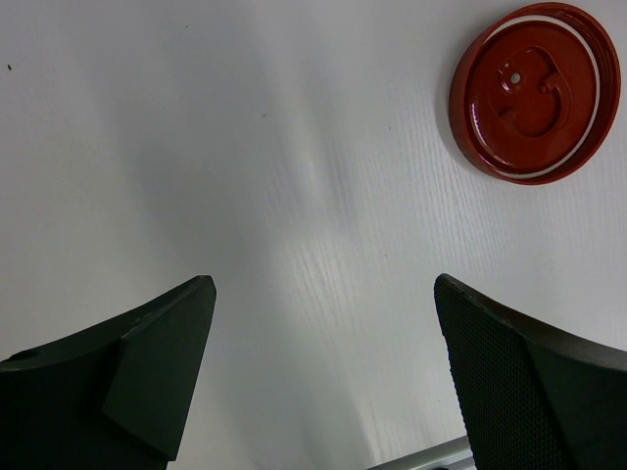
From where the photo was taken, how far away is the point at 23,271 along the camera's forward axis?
25.3 cm

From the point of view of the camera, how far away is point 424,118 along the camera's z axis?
0.865 ft

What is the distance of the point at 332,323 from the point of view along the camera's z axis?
11.41 inches

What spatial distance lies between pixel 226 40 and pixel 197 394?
0.250m

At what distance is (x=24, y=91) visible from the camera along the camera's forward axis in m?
0.230

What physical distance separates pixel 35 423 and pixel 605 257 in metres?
0.372

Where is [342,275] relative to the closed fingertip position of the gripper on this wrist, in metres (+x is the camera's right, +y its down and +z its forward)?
(0.017, 0.010, 0.133)

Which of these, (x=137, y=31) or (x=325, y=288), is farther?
(x=325, y=288)

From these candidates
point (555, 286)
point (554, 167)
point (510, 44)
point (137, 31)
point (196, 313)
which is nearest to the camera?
point (196, 313)

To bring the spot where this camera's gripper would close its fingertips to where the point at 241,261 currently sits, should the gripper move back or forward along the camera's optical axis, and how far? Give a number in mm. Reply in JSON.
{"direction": "forward", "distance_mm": 121}

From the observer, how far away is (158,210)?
0.255m

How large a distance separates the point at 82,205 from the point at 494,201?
0.288m

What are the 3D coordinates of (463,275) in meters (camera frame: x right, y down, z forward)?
(0.112, 0.031, 0.295)

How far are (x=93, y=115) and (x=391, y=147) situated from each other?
0.194 m

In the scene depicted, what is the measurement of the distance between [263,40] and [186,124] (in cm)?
7.2

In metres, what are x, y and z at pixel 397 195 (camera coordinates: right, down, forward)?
(0.056, -0.029, 0.274)

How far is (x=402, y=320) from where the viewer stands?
29.7cm

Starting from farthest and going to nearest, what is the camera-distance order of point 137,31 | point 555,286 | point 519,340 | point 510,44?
point 555,286, point 510,44, point 137,31, point 519,340

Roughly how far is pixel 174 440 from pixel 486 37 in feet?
0.908

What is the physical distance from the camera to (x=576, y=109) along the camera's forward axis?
27.1 centimetres

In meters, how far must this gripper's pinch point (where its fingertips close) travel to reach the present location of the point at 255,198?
0.129

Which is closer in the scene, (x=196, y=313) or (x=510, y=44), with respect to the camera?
(x=196, y=313)

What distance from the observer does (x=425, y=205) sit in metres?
0.278

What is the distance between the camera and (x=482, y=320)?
0.103m

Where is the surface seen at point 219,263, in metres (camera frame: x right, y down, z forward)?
(-0.069, 0.020, 0.269)

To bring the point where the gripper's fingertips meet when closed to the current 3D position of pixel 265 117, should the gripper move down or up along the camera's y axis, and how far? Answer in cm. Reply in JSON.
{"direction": "up", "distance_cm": 9.6}

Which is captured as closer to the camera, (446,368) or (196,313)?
(196,313)
